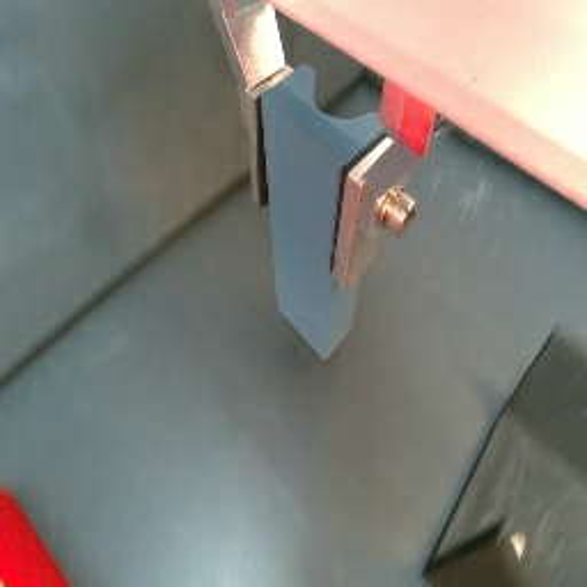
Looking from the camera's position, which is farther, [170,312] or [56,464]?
[170,312]

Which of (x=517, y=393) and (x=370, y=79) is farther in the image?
(x=370, y=79)

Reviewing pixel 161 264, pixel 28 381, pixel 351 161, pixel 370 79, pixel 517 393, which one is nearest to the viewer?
pixel 351 161

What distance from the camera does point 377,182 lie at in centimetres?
10.9

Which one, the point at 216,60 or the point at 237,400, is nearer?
the point at 237,400

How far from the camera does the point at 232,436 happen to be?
0.621 feet

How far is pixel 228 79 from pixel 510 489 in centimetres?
25.6

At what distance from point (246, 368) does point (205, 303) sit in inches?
1.76

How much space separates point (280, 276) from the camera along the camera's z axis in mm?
180

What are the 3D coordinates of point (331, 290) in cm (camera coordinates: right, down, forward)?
(1.9, -0.2, 15.4)

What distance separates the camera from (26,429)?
0.193 m

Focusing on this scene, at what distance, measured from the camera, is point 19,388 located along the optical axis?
0.204 metres

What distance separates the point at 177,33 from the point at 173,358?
16.4cm

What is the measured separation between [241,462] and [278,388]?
36 mm

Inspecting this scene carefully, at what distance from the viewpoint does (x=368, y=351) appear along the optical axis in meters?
0.210

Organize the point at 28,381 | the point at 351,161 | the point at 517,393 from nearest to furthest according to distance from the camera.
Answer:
the point at 351,161 → the point at 517,393 → the point at 28,381

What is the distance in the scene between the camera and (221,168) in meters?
0.261

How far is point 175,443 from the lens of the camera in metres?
0.188

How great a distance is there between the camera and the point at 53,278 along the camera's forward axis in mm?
210

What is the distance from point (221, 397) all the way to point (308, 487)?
5.9cm

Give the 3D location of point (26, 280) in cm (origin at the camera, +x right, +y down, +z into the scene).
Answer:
(-14.9, -0.6, 20.4)

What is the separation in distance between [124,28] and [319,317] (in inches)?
7.32

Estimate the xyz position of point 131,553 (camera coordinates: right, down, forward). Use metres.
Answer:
(-0.072, 0.090, 0.166)
